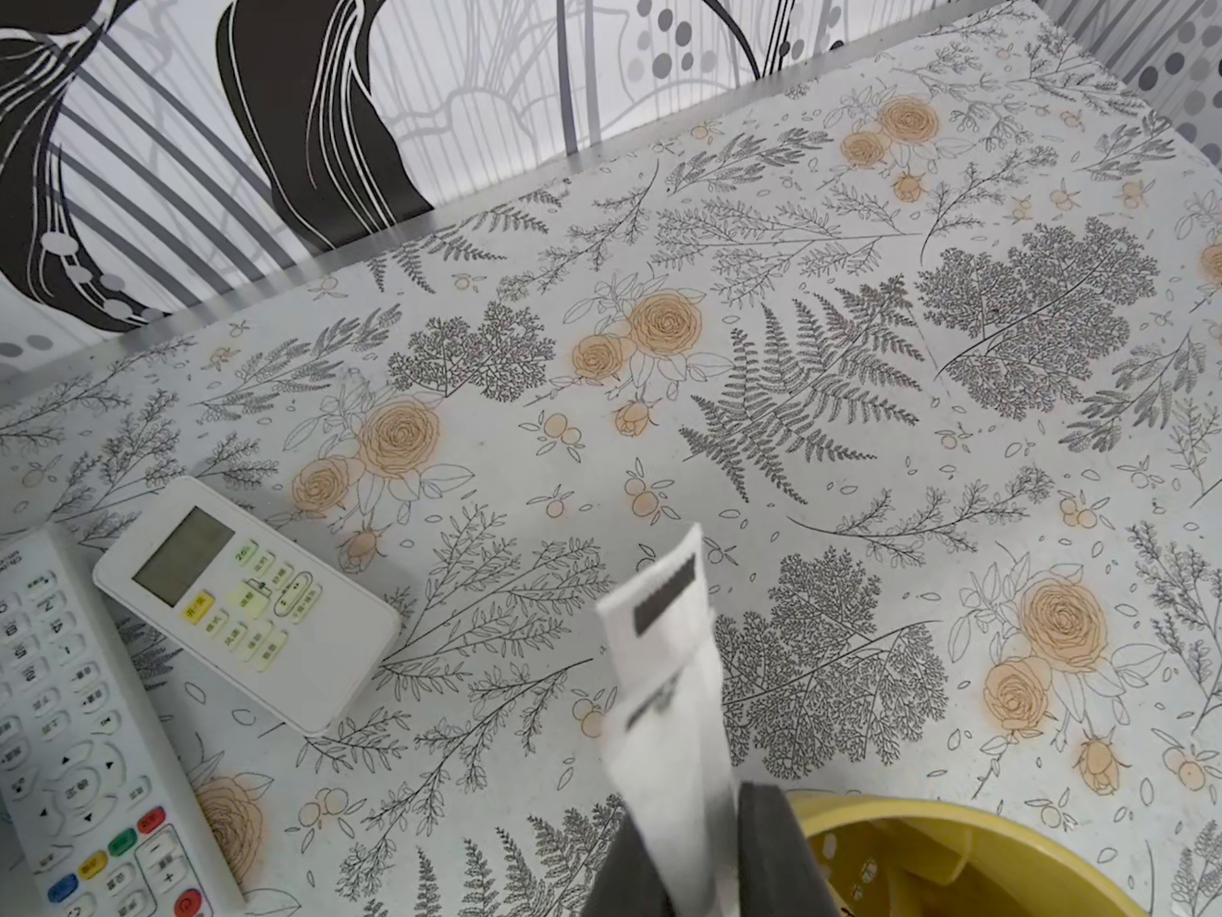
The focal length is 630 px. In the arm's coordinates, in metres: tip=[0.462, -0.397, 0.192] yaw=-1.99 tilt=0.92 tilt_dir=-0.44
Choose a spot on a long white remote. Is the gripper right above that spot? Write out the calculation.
Long white remote: pixel (134, 879)
Spot straight below the gripper: (698, 815)
Error right in the image ~ -0.198 m
Error up in the image ~ -0.024 m
Image right, in the arm's axes = (cos(yaw), sin(yaw)) = (cos(-1.99), sin(-1.99)) = (-0.407, -0.913)
Image up, in the arm's axes = (-sin(yaw), cos(yaw)) = (0.913, -0.407)
Move = error right * image right + error up * image up = -0.198 * (-0.407, -0.913) + (-0.024) * (0.913, -0.407) = (0.059, 0.191) m
Target = tip + move = (0.462, -0.397) + (0.059, 0.191) = (0.521, -0.206) m
Distance to move = sqrt(0.059**2 + 0.191**2) = 0.200 m
Lined up (within 0.02 m)? 0.200 >= 0.02, so no
